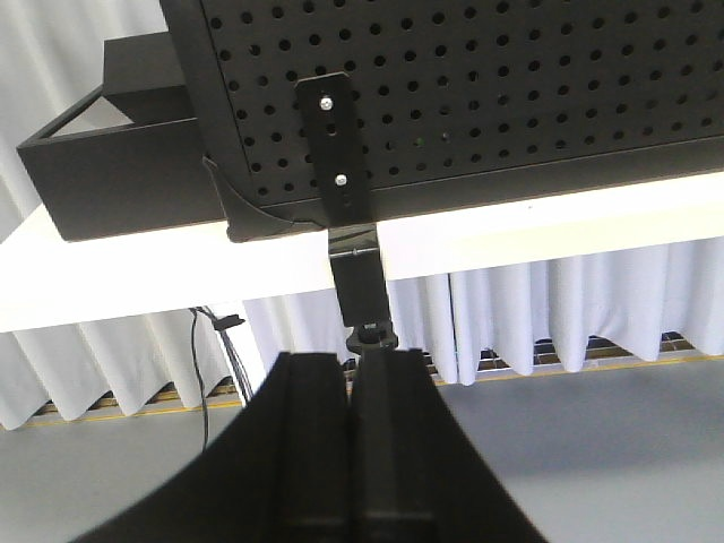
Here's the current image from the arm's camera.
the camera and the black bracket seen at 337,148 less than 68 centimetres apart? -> yes
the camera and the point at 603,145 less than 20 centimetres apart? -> no
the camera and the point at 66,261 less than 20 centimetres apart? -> no
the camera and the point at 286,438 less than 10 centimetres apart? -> yes
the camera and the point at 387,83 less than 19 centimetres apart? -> no
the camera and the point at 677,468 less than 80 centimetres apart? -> no
